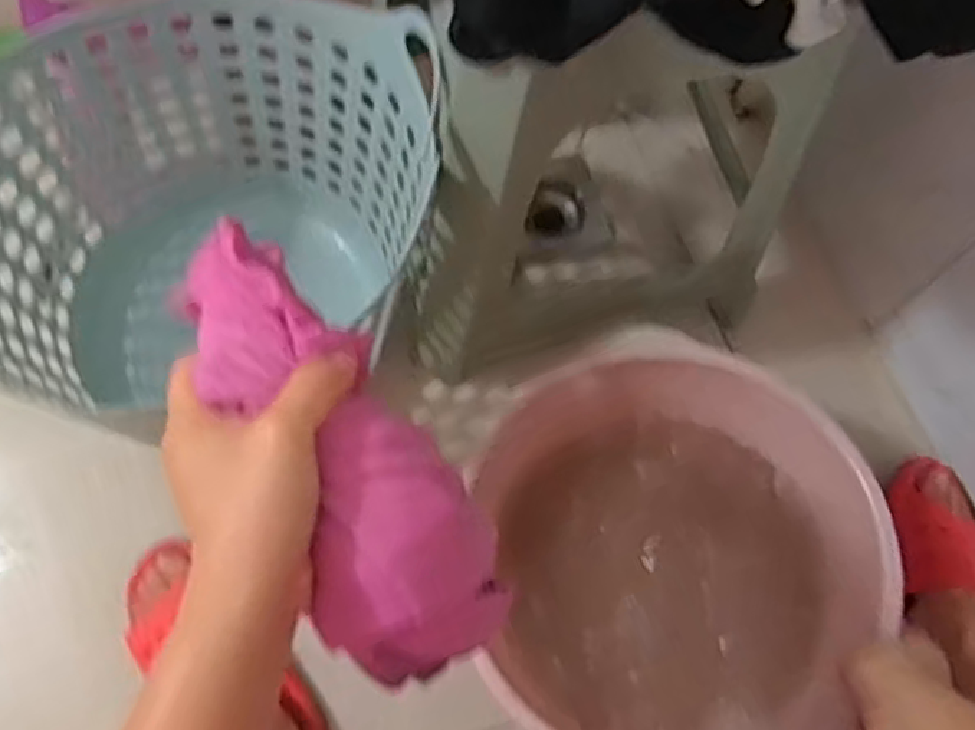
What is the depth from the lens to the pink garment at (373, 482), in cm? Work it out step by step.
Edges: (208, 234), (465, 655)
Physical size across the line of sight ≈ 22.8 cm
Size in the image = √((465 − 208)² + (655 − 234)²) = 493 px
Focal length ≈ 900 px
Distance from the camera = focal length × physical size / size in the image = 900 × 22.8 / 493 = 41.6 cm
